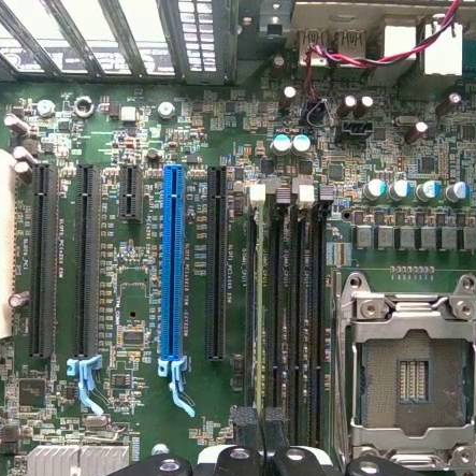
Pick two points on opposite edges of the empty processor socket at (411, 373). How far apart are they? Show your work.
Real size ≈ 6.9 cm
Endpoints: (335, 371), (475, 375)
Size in pixels = √((475 − 335)² + (375 − 371)²) = 140 px
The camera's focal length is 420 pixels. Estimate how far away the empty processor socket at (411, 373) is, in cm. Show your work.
Depth = focal length × real size / size in pixels = 420 × 6.9 / 140 = 20.7 cm
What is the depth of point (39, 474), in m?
0.190
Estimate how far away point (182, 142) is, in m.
0.206
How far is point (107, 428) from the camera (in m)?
0.200
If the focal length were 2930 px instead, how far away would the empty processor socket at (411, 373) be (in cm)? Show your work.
Depth = focal length × real size / size in pixels = 2930 × 6.9 / 140 = 144.4 cm
